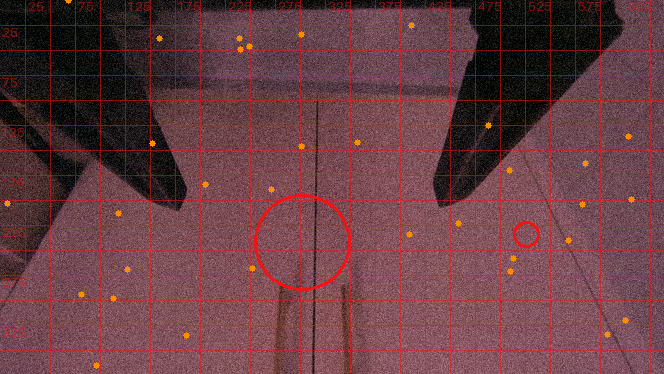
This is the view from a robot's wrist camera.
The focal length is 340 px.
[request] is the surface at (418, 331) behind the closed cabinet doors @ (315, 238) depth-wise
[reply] No.
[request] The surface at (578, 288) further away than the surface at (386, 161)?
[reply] No.
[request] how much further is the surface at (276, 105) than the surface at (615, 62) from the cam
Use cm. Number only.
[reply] 22.4
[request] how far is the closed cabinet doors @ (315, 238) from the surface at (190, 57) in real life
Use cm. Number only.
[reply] 56.9
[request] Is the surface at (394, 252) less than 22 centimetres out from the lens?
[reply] No.
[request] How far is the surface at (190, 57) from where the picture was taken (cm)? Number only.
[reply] 79.9
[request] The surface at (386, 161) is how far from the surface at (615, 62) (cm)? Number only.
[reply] 37.6
